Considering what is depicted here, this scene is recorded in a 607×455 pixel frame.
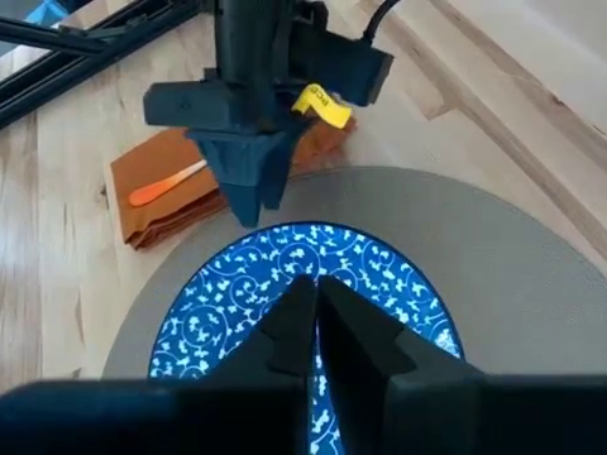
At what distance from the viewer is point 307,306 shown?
0.275 ft

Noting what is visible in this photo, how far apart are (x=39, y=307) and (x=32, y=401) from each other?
42.1 cm

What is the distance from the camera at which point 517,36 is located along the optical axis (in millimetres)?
365

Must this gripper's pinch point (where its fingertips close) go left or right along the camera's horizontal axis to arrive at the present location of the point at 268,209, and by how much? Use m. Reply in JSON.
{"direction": "left", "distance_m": 0.031}

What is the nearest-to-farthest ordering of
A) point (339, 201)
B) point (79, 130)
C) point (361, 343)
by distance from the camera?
point (361, 343)
point (339, 201)
point (79, 130)

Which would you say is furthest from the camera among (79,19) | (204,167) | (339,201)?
(79,19)

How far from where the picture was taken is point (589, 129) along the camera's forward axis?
0.308 meters

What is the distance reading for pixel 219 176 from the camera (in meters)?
0.271

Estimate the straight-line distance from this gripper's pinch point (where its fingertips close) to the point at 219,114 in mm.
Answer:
119

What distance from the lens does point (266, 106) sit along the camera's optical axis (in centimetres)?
22.4

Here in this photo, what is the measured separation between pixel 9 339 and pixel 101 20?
0.428 meters

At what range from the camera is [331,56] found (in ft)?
0.798

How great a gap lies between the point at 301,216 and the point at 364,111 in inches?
4.56

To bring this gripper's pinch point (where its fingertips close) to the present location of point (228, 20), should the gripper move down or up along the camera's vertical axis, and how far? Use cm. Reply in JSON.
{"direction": "up", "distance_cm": 13.1}

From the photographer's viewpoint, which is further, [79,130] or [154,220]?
[79,130]

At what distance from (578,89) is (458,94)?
0.279 feet

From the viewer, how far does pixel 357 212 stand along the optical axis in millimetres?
329

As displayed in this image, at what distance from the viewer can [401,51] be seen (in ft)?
1.298

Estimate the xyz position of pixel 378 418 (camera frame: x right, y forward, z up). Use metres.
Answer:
(0.011, 0.064, -0.029)

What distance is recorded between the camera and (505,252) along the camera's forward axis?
0.934ft

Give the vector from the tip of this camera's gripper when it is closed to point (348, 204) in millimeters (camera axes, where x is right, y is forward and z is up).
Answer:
(32, 226, 37)

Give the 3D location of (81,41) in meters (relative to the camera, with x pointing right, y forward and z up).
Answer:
(-0.277, 0.495, 0.233)

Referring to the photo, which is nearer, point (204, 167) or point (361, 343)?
point (361, 343)

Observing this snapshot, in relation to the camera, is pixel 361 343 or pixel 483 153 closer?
pixel 361 343

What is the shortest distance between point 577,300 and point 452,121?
162 mm

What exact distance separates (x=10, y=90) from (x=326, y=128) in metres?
0.477

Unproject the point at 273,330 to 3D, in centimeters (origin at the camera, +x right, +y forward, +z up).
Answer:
(-0.5, 7.2, -1.8)
